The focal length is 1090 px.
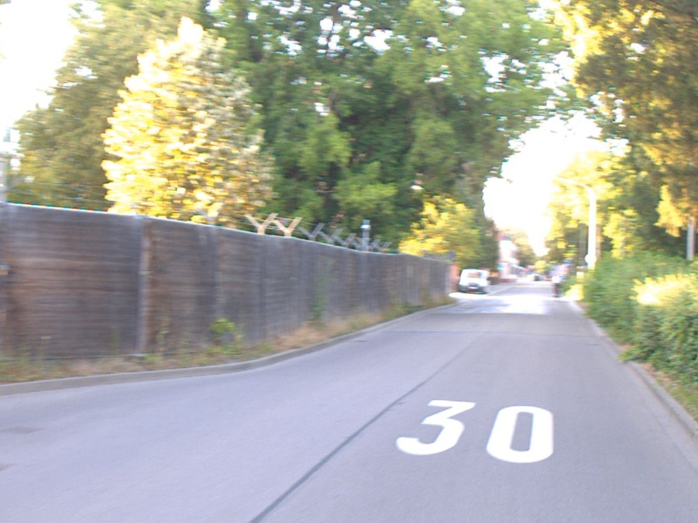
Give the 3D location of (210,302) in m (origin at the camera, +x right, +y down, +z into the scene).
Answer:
(-2.36, 0.67, 18.56)

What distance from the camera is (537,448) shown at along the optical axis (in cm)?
1004

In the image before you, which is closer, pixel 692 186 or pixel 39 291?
pixel 39 291

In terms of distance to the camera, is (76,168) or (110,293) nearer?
(110,293)

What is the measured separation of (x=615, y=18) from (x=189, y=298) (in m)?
8.50

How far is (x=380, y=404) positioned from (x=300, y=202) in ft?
87.3

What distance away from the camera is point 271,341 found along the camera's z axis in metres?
21.3

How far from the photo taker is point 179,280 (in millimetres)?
17679

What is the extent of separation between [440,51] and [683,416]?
1262 inches

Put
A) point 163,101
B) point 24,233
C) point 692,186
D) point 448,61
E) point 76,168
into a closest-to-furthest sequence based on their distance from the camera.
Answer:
point 24,233, point 692,186, point 163,101, point 76,168, point 448,61

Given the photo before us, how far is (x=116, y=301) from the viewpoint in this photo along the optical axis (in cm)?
1623

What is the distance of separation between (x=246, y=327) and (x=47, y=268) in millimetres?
5215

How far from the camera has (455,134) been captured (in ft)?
136

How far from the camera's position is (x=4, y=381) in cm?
1408

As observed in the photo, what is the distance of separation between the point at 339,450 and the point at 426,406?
353cm

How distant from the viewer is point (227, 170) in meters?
25.2

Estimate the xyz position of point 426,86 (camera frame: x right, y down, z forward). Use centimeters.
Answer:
(285, -613, 4048)

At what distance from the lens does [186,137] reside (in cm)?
2637

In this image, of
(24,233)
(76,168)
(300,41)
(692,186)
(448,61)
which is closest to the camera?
(24,233)

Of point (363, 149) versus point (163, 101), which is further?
point (363, 149)

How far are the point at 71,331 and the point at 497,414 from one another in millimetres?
6643

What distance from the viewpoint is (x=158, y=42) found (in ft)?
92.8

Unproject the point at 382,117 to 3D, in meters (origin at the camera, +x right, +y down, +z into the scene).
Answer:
(1.31, -5.36, 42.78)
